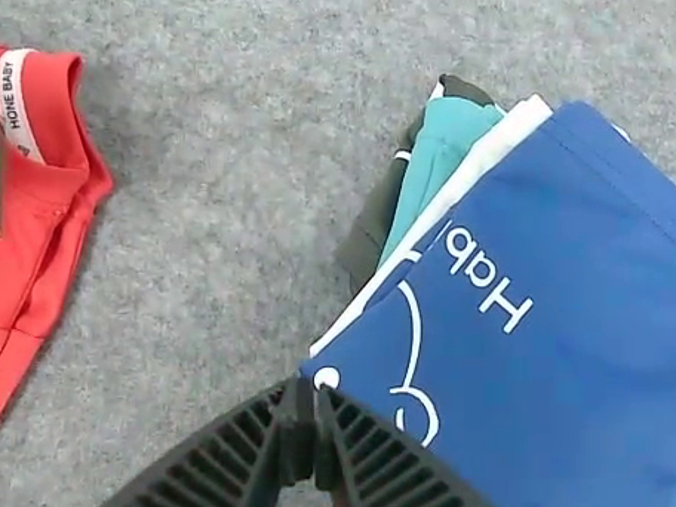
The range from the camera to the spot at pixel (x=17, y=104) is 27.7 cm.
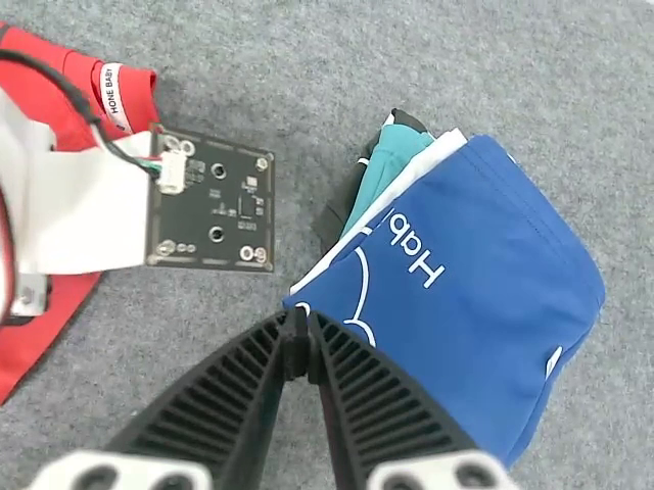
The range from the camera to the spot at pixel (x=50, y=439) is 25.9 cm.
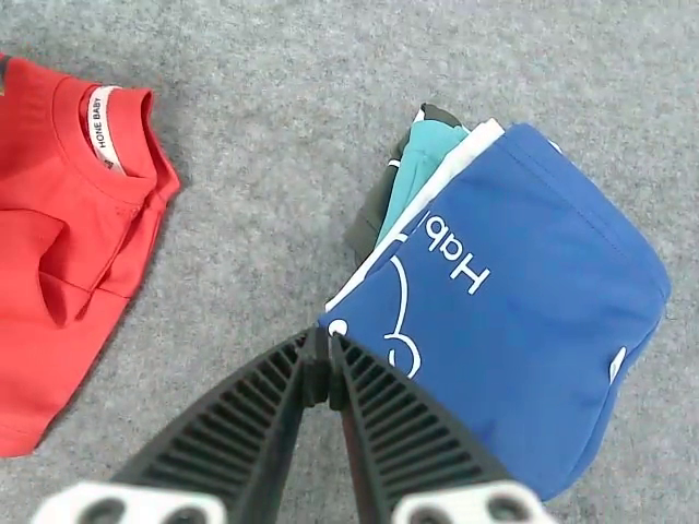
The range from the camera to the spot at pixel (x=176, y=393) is 28.5 cm.
